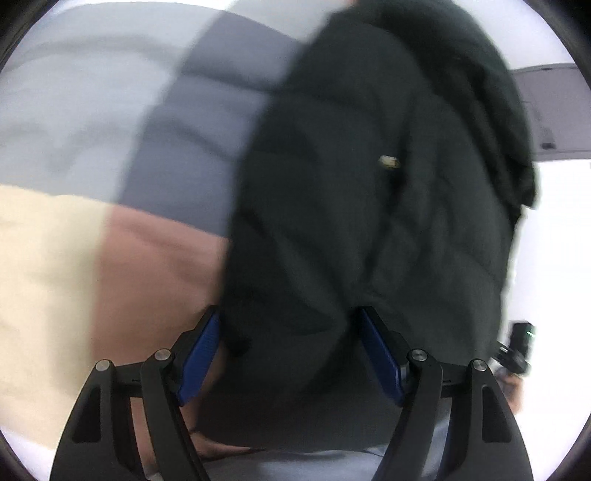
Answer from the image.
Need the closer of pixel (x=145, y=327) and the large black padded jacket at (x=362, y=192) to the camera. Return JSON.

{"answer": "pixel (x=145, y=327)"}

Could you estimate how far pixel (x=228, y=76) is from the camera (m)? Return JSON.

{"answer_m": 0.094}

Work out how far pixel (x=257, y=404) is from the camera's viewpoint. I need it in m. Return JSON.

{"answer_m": 0.097}

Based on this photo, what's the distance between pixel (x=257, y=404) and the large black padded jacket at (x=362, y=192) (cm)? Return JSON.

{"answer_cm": 12.3}

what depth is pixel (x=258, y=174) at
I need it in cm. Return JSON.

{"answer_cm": 10.6}

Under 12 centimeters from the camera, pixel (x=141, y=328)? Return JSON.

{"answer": true}

